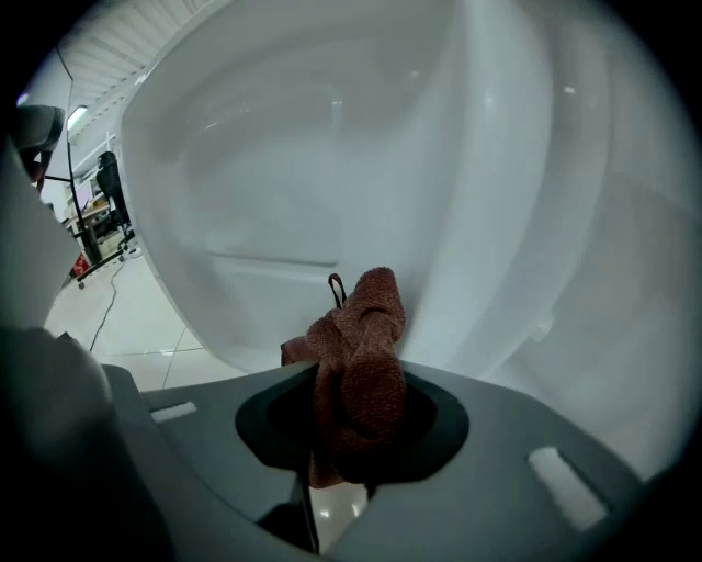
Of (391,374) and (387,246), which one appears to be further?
(387,246)

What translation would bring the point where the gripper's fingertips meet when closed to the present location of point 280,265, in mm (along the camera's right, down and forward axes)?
(-49, -62, 15)

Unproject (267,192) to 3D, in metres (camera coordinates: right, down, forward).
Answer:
(-0.056, -0.055, 0.094)

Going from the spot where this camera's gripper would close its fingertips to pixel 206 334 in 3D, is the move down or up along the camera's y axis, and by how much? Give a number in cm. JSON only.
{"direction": "down", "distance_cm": 3.5}

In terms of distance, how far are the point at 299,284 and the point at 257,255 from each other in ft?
0.140

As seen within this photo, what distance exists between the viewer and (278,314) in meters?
0.149

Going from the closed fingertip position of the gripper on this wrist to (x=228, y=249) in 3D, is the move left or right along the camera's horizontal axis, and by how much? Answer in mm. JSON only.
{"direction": "left", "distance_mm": 101}

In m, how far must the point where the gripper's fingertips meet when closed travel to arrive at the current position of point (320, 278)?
0.056

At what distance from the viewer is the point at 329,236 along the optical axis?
103 mm

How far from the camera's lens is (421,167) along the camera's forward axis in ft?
0.246

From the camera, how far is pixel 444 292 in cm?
10.6

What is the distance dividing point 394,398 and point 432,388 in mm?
19

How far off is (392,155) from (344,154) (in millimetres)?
25

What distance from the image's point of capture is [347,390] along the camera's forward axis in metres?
0.071

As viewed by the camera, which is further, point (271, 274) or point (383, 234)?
point (271, 274)

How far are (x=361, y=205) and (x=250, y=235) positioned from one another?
0.087 m

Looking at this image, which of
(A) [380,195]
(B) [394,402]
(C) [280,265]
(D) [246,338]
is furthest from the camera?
(D) [246,338]

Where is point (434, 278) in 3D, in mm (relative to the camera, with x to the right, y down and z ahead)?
(55, 1, 103)

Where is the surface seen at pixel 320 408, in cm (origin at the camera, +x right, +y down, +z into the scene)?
(-1.6, 6.9, 7.1)

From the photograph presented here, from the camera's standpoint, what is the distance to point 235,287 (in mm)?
143

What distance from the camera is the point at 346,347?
0.299 ft

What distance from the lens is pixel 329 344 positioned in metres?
0.094

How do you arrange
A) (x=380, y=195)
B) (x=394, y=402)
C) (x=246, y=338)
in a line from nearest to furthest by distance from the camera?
(x=394, y=402)
(x=380, y=195)
(x=246, y=338)

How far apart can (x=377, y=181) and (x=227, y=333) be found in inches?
9.53

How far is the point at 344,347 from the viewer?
91mm

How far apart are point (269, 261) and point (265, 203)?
0.045 meters

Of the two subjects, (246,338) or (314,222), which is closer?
(314,222)
